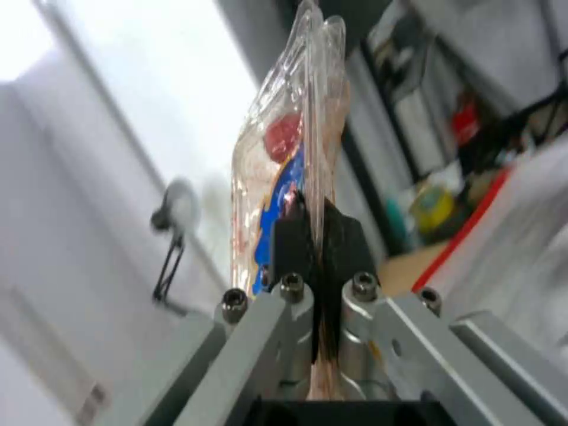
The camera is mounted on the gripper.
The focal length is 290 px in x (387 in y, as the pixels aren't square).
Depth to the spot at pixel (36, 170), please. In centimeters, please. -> 113.8 centimeters
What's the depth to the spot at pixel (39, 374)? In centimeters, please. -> 91.3 centimeters
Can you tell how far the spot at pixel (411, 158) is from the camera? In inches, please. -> 52.6 inches
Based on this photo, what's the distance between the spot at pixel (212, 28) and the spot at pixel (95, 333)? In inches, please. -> 37.7 inches
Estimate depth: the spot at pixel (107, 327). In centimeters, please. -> 113.8 centimeters
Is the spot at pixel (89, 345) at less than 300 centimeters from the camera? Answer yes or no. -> yes
